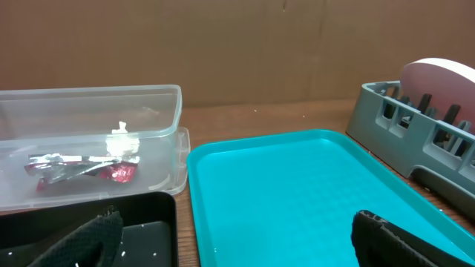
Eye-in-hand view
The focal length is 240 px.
Which way is the black tray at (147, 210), left or right of the gripper jaws? Answer in a sentence. It's left for the black tray.
Left or right: where is the grey dish rack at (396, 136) relative to the jaws? Tell me briefly. Right, I think.
In the approach direction, what's the distance between the fingertips and the black tray? Tell me briefly. 14.7 centimeters from the fingertips.
